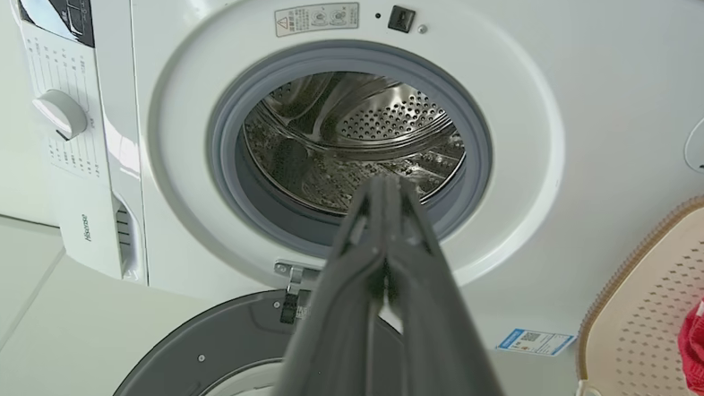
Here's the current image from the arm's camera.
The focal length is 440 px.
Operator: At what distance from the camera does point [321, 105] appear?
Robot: It's about 36.6 inches away.
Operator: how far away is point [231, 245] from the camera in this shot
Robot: It's about 25.8 inches away.
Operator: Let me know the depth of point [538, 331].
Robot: Approximately 29.1 inches.
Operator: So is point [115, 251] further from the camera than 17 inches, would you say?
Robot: Yes
